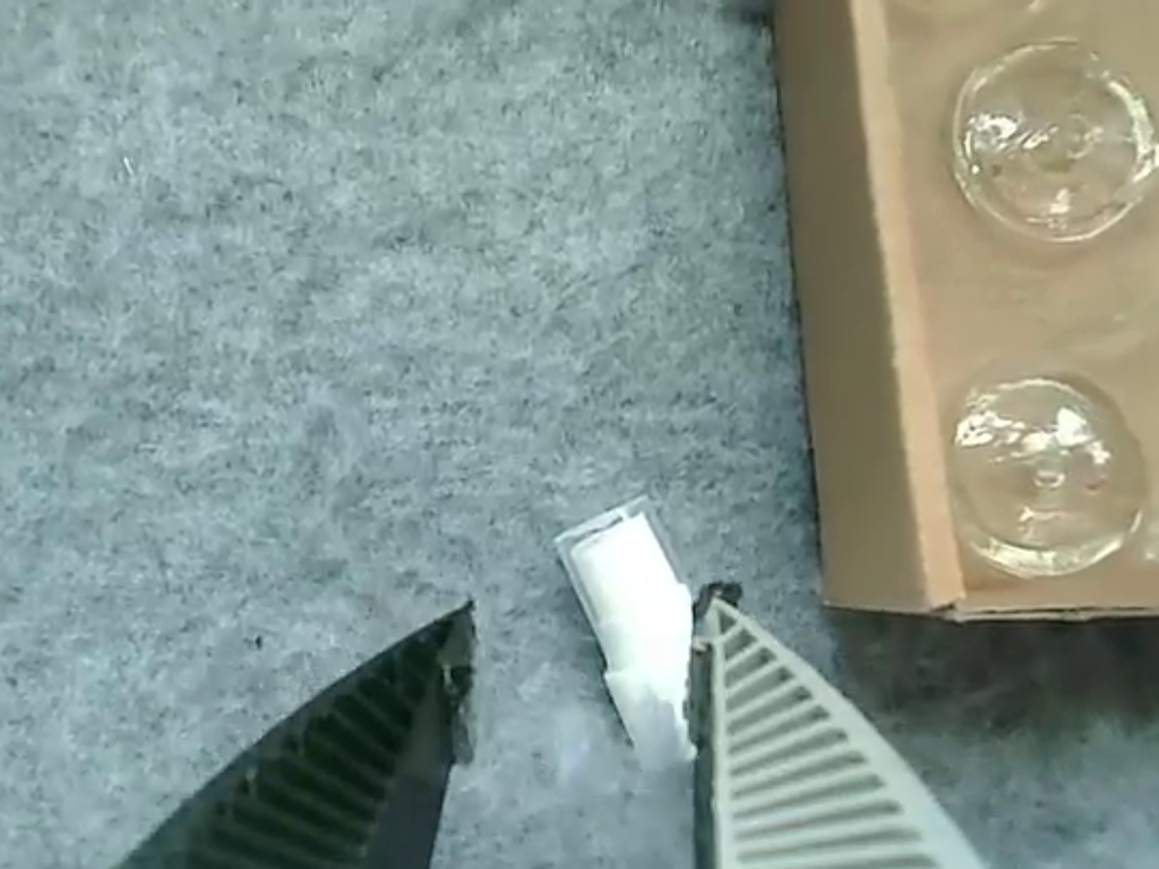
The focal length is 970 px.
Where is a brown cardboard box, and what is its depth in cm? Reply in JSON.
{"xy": [915, 295], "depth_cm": 13.3}
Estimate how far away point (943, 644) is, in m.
0.170
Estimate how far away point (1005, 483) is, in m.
0.169
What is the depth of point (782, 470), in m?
0.172
